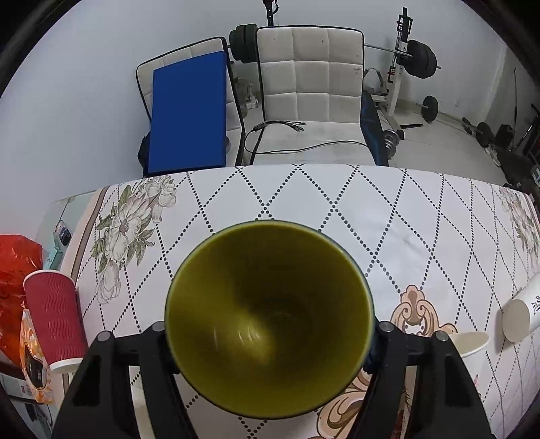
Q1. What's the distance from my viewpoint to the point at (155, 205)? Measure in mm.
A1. 225mm.

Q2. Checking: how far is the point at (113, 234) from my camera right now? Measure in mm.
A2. 214mm.

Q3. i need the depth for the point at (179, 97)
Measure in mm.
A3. 554mm.

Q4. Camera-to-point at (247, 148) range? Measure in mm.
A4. 722mm.

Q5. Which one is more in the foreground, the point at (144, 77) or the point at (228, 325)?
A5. The point at (228, 325).

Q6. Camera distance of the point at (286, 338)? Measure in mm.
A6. 115mm.

